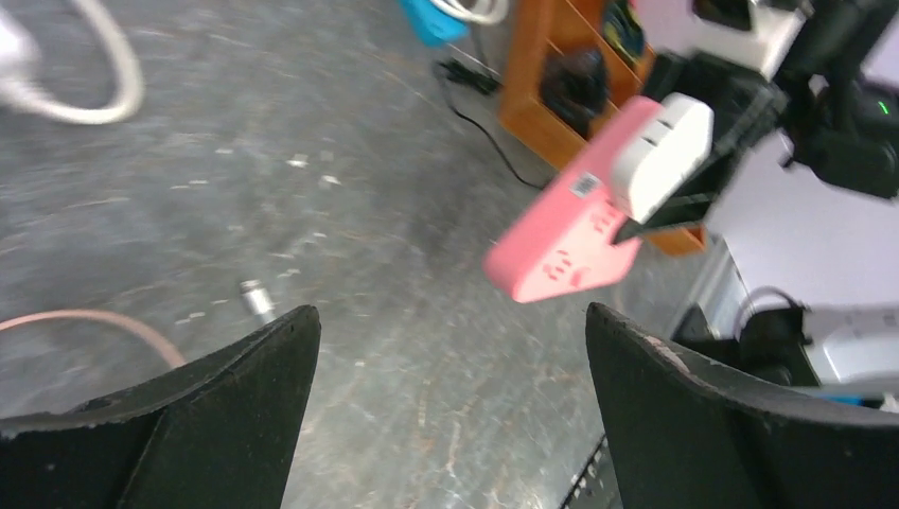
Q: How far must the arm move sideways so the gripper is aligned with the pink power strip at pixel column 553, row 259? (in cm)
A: Right: 6.0 centimetres.
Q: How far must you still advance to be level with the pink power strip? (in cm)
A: 9.0 centimetres.
